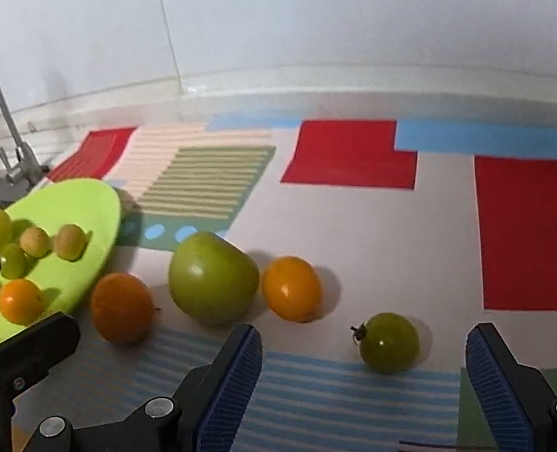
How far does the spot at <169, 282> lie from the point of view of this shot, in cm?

about 20.9 centimeters

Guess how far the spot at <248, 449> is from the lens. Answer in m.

about 0.162 meters

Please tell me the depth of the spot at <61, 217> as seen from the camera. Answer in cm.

about 33.7 centimeters

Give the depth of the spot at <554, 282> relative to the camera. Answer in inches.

about 7.4 inches

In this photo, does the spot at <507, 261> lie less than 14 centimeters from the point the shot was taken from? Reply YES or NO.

NO

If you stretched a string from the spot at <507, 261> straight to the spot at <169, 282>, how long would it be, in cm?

about 19.7 centimeters

